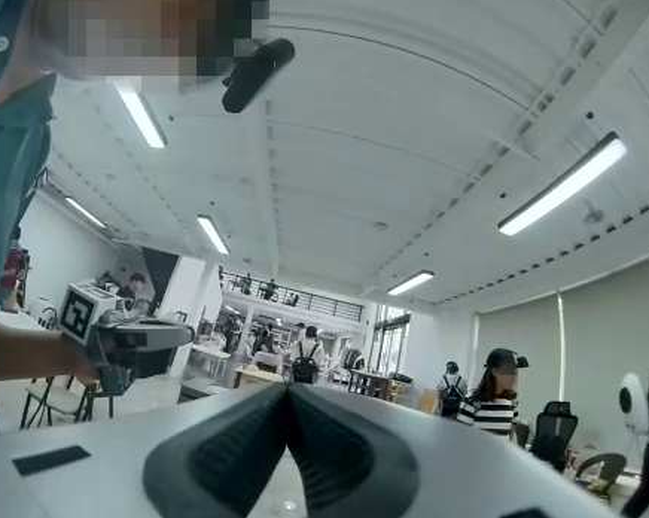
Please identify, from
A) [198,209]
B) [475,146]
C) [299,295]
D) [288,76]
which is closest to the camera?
[288,76]

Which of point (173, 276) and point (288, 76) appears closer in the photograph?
point (288, 76)

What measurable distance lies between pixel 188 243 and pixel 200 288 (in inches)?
37.85

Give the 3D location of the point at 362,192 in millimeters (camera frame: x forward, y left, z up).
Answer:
(2185, -375, 647)

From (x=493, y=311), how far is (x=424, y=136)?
11.147 ft

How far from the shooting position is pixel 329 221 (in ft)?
9.093

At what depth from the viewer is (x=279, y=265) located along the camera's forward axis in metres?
4.534

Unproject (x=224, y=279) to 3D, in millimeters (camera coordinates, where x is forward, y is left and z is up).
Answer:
(5894, 2812, -544)

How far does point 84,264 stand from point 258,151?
5029mm

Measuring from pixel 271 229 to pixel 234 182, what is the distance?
85.5cm

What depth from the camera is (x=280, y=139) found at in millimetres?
1734

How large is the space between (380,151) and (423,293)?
3.550 metres

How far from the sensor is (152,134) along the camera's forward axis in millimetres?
1347

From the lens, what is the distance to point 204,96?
1.364m

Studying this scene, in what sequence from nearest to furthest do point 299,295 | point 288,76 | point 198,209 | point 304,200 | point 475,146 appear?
point 288,76
point 475,146
point 304,200
point 198,209
point 299,295

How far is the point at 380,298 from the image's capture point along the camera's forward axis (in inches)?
186.12

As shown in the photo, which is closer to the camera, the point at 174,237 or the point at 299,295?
the point at 174,237

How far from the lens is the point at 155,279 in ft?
15.474

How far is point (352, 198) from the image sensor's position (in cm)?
230.4

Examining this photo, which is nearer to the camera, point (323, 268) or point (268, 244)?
point (268, 244)

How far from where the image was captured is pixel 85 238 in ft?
10.832

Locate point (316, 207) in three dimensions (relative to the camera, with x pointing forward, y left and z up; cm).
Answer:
(255.9, 8.8, 58.8)

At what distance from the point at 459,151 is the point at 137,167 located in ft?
11.118
